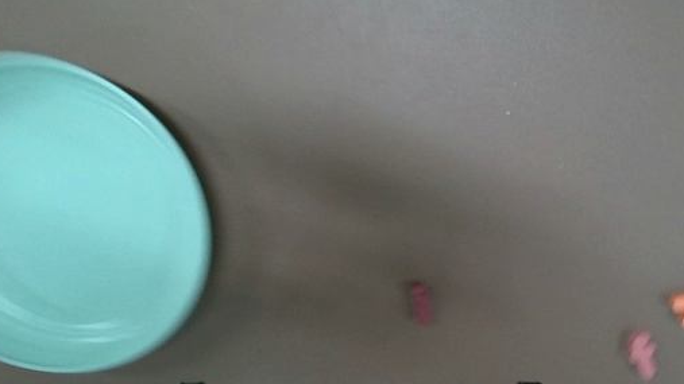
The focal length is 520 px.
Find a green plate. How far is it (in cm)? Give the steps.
Pixel: (66, 212)
Endpoints: (85, 69), (85, 372)
Size in the image = 372 - 69 = 303 px
True size ≈ 19.2 cm
Distance = focal length × true size / size in the image = 520 × 19.2 / 303 = 33.0 cm
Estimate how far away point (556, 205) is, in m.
0.338
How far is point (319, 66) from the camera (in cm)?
31.9
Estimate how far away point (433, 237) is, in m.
0.343
